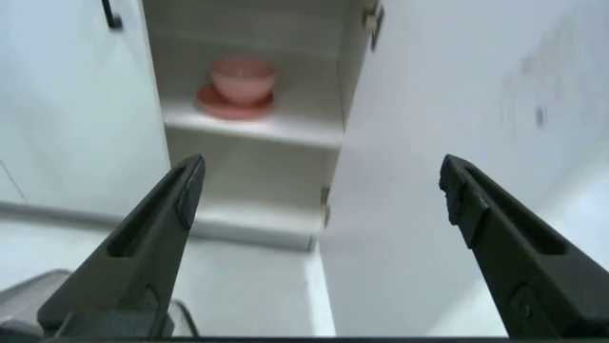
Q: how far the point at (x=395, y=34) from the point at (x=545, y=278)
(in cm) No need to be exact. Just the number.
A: 40
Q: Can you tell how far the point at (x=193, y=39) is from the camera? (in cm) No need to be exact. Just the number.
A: 90
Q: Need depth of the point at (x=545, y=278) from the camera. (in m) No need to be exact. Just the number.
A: 0.07
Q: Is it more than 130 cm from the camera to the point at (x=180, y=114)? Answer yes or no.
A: No.
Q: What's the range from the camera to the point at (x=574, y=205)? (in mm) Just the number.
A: 183
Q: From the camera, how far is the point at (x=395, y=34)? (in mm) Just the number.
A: 409
